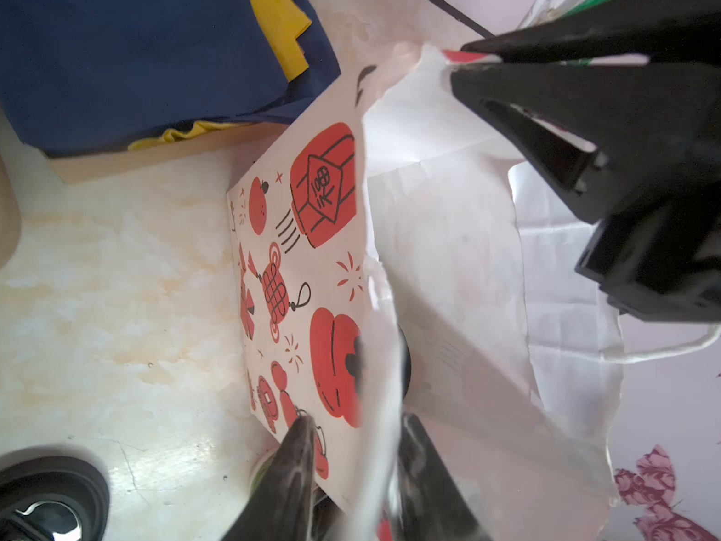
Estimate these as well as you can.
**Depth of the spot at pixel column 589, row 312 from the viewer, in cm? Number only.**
18.4

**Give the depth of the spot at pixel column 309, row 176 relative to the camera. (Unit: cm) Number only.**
13.2

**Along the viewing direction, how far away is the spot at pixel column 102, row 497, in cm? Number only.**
23.4

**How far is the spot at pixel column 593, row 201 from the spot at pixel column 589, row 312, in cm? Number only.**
9.5

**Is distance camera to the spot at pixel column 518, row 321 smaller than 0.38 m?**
yes

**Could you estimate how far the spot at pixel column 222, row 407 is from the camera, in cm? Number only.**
29.7

